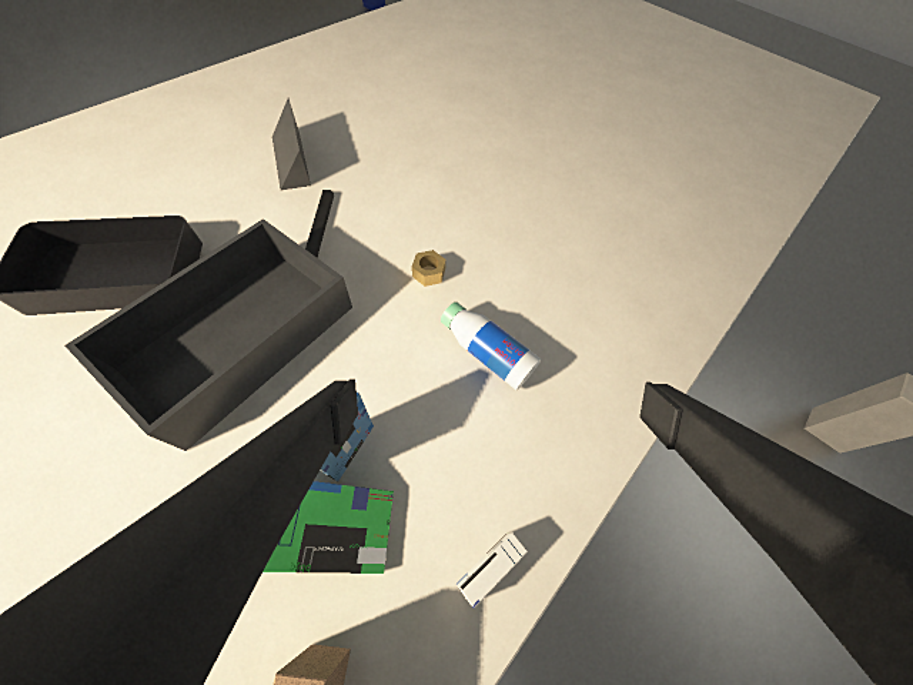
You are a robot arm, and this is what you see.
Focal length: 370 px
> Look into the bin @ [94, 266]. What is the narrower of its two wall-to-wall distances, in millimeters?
approx. 101 mm
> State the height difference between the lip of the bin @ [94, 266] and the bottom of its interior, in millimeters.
approx. 37 mm
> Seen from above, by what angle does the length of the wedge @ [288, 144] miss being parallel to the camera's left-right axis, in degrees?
approx. 72°
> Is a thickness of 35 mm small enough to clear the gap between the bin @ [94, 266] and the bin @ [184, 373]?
no
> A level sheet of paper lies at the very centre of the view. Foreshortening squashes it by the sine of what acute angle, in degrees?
approx. 61°
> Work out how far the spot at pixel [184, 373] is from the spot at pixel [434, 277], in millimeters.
approx. 289 mm
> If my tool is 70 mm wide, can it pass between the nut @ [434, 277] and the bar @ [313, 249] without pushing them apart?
yes
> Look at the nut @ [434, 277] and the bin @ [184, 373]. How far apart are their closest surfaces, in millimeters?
approx. 85 mm
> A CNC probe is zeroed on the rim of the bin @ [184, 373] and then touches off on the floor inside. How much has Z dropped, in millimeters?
approx. 51 mm
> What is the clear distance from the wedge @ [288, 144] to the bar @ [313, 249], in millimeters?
approx. 29 mm
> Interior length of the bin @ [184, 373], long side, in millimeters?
approx. 207 mm
